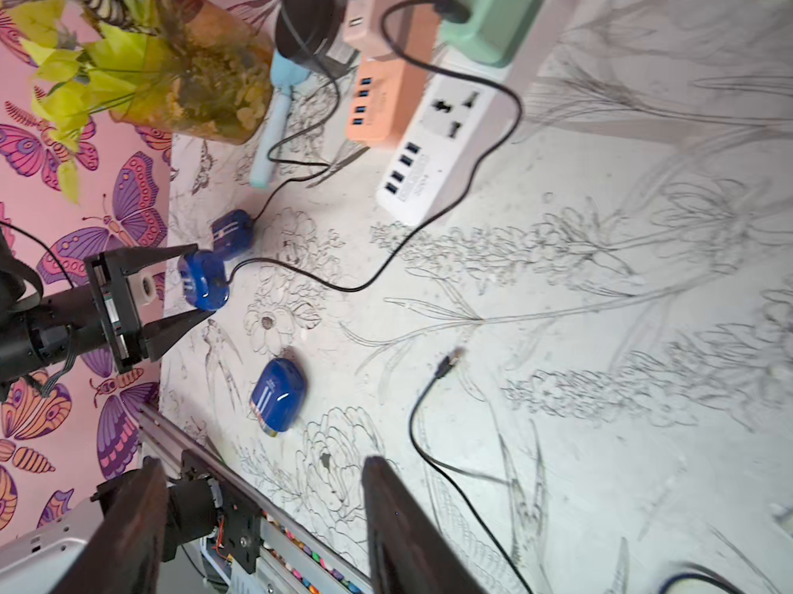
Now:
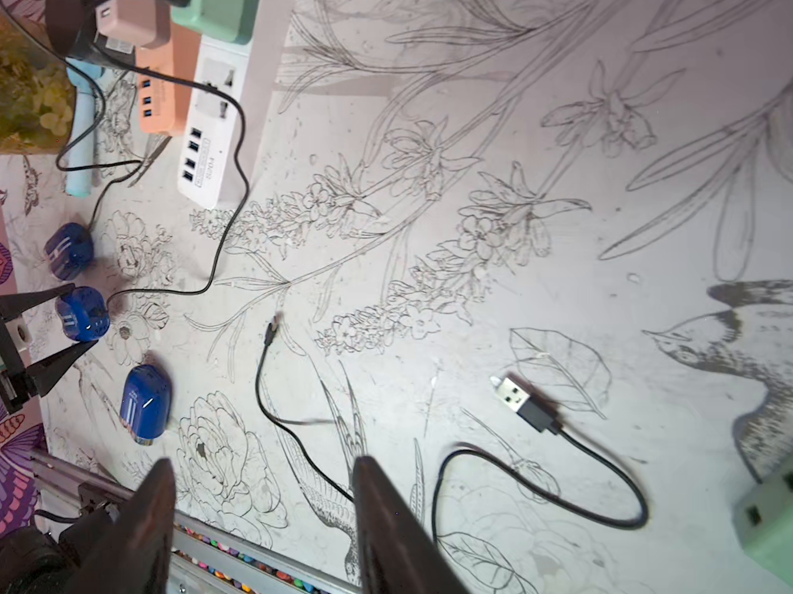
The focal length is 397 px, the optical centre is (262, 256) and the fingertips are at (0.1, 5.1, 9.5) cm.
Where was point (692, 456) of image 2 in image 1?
out of view
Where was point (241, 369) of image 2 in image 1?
[395, 393]
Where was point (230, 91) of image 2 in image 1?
[468, 112]
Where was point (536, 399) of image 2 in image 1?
out of view
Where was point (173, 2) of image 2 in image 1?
[451, 17]
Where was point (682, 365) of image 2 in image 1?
out of view
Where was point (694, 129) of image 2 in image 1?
out of view
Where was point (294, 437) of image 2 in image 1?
[450, 484]
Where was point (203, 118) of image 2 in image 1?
[427, 135]
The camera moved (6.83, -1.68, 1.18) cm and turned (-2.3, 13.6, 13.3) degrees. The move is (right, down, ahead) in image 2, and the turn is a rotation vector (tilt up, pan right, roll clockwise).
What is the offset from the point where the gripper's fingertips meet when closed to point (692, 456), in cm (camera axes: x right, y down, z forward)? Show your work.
Match in image 1: out of view, so can't triangulate
Estimated depth: about 16.8 cm
Right of the camera: about 18.2 cm
Down from the camera: about 7.9 cm
Offset = (right, down, depth) - fingertips = (18.2, 7.9, 16.8) - (0.1, 5.1, 9.5) = (18.1, 2.8, 7.3) cm
Would the fingertips close on that exact spot? no
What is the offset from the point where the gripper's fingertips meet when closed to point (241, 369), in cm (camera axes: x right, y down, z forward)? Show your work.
Match in image 1: (395, 393)
Lens distortion: small
With the camera's turn undone = (395, 393) rotated by (2.3, -13.6, -13.3) degrees = (320, 347)
Shift in x = 320 - 241 = 79 px
Pixels from centre = 320 - 262 = 58 px
Depth = (focal length * move right - pixels from centre * move ahead) / shift = (397 * 6.83 - 58 * 1.18) / 79 = (2711.51 - 68.44) / 79 = 2643.07 / 79 = 33.5 cm
Right of the camera: about -1.8 cm
Down from the camera: about 8.9 cm
Offset = (right, down, depth) - fingertips = (-1.8, 8.9, 33.5) - (0.1, 5.1, 9.5) = (-1.9, 3.8, 24.0) cm
Would the fingertips close on that exact spot? no
